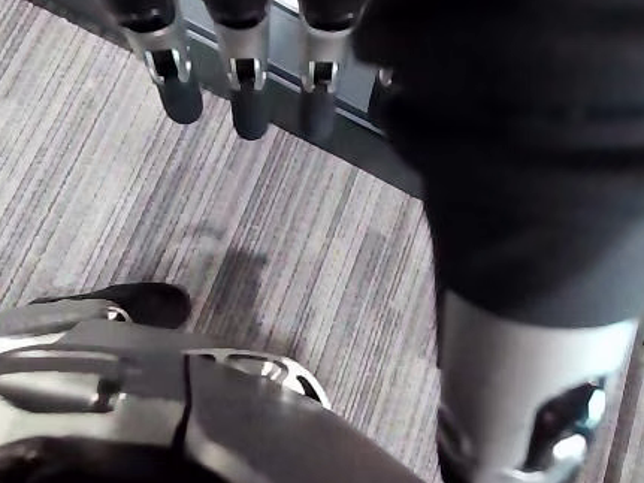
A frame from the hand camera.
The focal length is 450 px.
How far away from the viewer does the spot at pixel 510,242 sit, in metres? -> It's 0.061 metres away.
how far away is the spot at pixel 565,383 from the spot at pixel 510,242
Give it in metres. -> 0.025 metres
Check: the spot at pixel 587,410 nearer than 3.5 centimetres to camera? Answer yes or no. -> no
